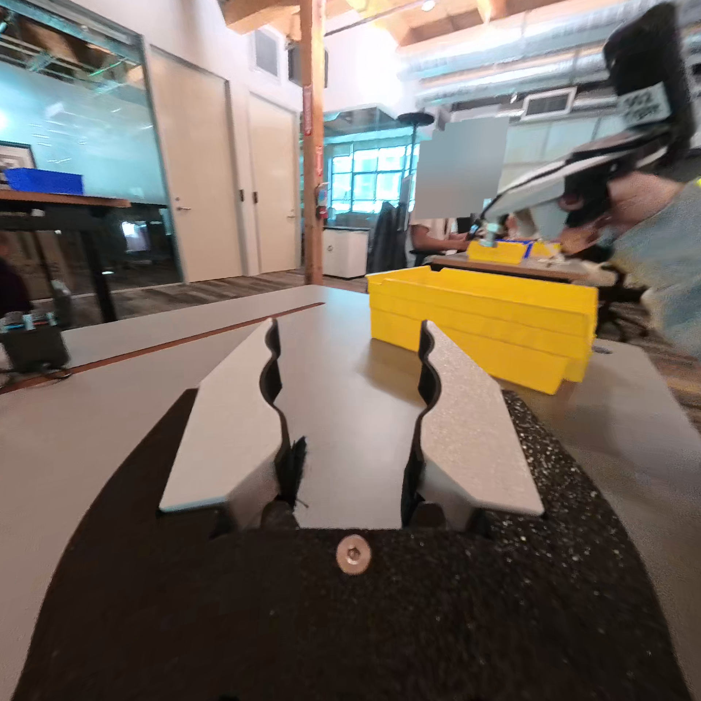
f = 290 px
Q: Along the camera's viewing axis, how much farther is pixel (46,301) than the bolt at (490,237)?
A: 2.48 m more distance.
Q: Tell me the distance from the viewpoint to the yellow bins at (482,314).
A: Somewhere near 0.35 m.
Q: How far is pixel (392,429) to the yellow bins at (482,314)?
A: Roughly 0.19 m in a straight line.
Q: Pixel (171,29) closer than 7.4 m to the lens? Return a boolean.
A: true
Q: Range to pixel (613,304)?
A: Around 3.80 m.
Q: What's the distance to pixel (422,0) from the camera position?
A: Depth: 3.12 m.
Q: Pixel (406,663): less than 0.06 m from camera? Return a boolean.
A: true
